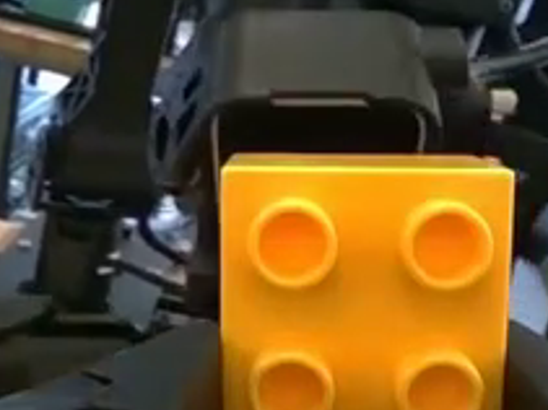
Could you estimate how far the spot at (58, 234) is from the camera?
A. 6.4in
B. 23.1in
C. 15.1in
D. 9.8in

B

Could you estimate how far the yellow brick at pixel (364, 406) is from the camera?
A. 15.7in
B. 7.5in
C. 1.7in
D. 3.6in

D

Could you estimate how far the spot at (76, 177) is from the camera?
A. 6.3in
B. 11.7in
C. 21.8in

C

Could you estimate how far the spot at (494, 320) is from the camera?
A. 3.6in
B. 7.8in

A

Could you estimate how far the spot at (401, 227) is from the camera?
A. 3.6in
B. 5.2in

A

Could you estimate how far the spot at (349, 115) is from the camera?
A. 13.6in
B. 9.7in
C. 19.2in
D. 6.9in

D

